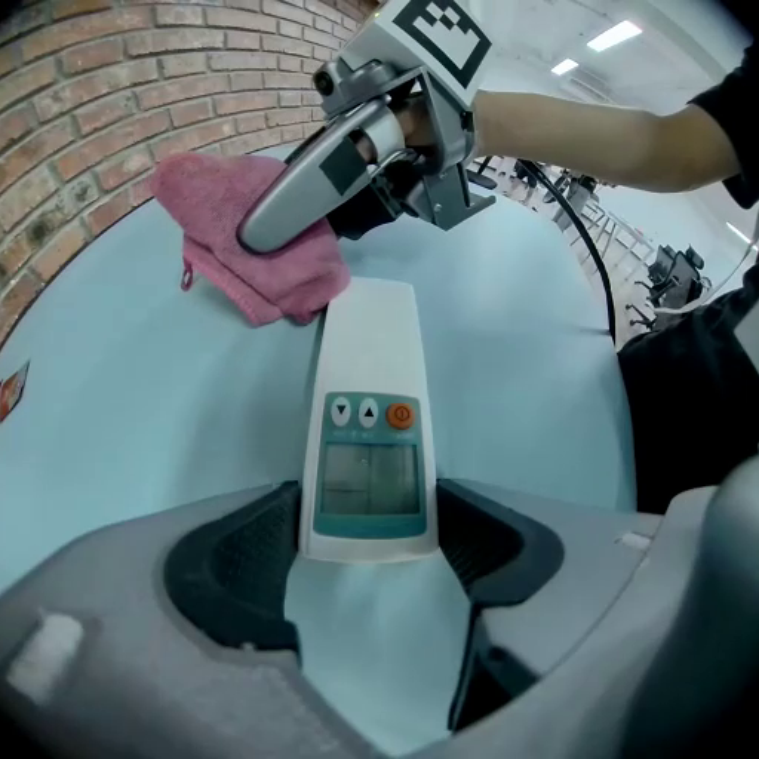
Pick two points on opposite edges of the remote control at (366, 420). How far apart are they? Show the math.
Real size ≈ 5.5 cm
Edges: (309, 420), (430, 420)
Apparent size = 430 - 309 = 121 px
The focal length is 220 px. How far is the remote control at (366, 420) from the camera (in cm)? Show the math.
Depth = focal length × real size / apparent size = 220 × 5.5 / 121 = 10.0 cm
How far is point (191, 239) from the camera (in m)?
0.104
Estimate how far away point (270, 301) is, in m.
0.139
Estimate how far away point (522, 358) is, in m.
0.157
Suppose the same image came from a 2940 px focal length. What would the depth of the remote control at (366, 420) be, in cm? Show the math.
Depth = focal length × real size / apparent size = 2940 × 5.5 / 121 = 133.6 cm
